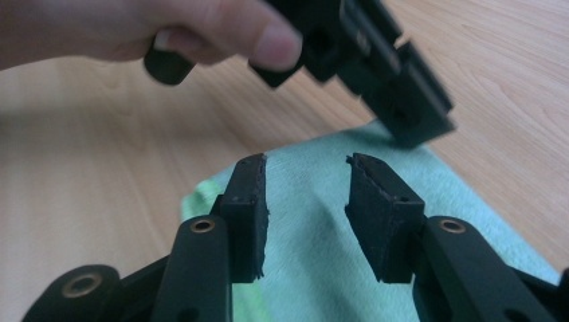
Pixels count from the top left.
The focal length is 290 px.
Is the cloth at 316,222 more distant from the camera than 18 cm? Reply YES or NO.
NO

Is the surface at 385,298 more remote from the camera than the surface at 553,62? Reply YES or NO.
NO

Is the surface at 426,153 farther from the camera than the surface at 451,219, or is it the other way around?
the surface at 426,153

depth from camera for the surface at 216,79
22.9 cm

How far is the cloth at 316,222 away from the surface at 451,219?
6.0 cm

